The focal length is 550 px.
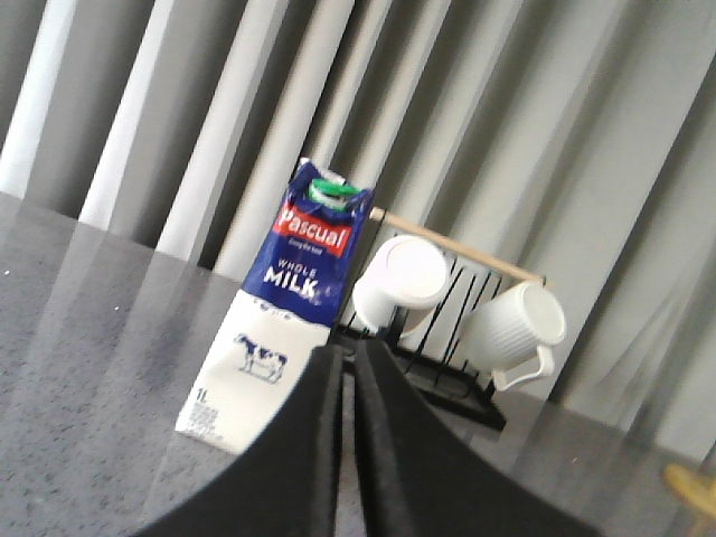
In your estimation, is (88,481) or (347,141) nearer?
(88,481)

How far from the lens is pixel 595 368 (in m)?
0.89

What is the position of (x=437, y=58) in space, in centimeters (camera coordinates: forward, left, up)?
(78.3, -11.3, 26.3)

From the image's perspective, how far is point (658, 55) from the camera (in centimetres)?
78.6

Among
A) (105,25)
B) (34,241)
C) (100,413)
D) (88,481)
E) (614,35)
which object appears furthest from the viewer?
(614,35)

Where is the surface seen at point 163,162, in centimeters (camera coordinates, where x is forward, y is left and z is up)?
(77.3, 27.3, 11.4)

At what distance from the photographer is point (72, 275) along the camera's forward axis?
568mm

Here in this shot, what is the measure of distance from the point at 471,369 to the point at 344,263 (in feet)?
1.48

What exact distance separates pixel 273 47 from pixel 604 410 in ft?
2.49

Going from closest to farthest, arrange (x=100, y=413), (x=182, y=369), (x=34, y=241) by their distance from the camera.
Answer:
(x=100, y=413) → (x=182, y=369) → (x=34, y=241)

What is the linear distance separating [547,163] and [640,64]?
7.47 inches

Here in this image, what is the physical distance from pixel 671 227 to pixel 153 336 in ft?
2.48

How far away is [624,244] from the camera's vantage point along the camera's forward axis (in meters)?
0.84

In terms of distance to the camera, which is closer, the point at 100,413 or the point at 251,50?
the point at 100,413

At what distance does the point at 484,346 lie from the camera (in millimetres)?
644

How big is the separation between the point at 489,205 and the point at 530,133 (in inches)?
4.51

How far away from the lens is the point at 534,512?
60mm

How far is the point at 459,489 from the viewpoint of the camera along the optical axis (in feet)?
0.21

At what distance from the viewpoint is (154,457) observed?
34.8 centimetres

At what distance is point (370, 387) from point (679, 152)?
2.916 feet

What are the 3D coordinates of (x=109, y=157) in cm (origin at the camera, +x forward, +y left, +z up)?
(74.3, 33.5, 11.7)

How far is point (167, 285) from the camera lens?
2.141 feet

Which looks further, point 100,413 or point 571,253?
point 571,253
